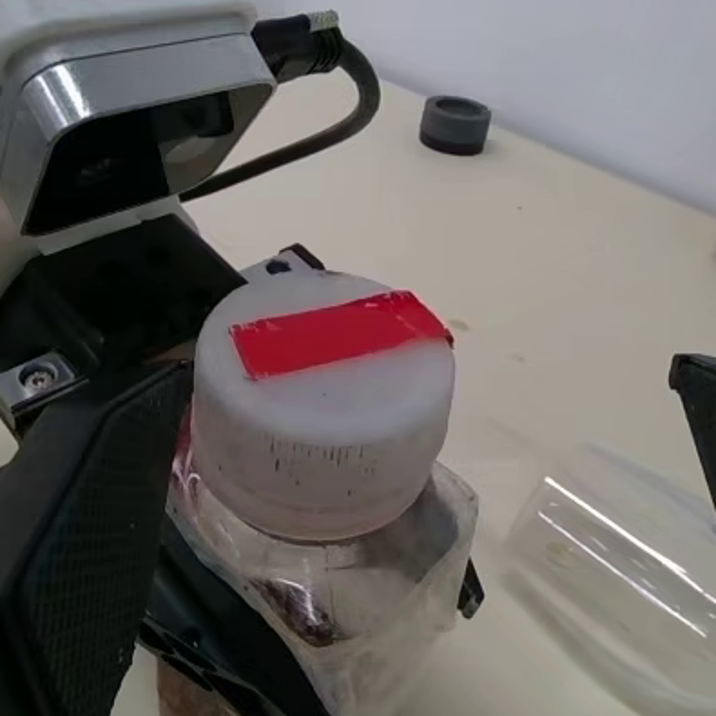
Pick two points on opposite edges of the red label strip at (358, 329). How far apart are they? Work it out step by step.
True span: about 3.2 cm
Edges: (238, 352), (434, 315)
Span in pixels = sqrt((434 - 238)^2 + (352 - 315)^2) = 199 px
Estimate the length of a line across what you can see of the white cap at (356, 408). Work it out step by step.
True span: about 3.7 cm
Edges: (195, 398), (448, 415)
Span in pixels = sqrt((448 - 195)^2 + (415 - 398)^2) = 254 px
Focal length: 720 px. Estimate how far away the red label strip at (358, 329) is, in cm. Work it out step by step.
Distance = focal length * true span / span in pixels = 720 * 3.2 / 199 = 11.6 cm
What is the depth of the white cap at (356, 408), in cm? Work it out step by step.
Distance = focal length * true span / span in pixels = 720 * 3.7 / 254 = 10.5 cm
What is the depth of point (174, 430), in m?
0.099
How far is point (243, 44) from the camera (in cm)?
11.9
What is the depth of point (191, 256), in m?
0.161
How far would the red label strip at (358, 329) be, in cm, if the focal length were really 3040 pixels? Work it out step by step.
Distance = focal length * true span / span in pixels = 3040 * 3.2 / 199 = 48.9 cm
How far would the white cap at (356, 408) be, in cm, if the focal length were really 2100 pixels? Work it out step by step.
Distance = focal length * true span / span in pixels = 2100 * 3.7 / 254 = 30.6 cm
